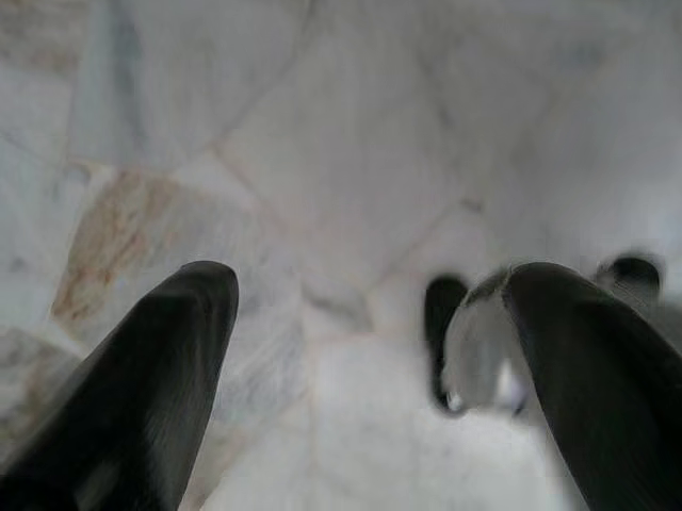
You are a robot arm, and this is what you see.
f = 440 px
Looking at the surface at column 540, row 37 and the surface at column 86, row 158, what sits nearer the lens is the surface at column 540, row 37.
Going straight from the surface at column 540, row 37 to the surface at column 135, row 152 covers 60 centimeters.
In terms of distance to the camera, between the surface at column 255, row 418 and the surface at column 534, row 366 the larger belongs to the surface at column 255, row 418.
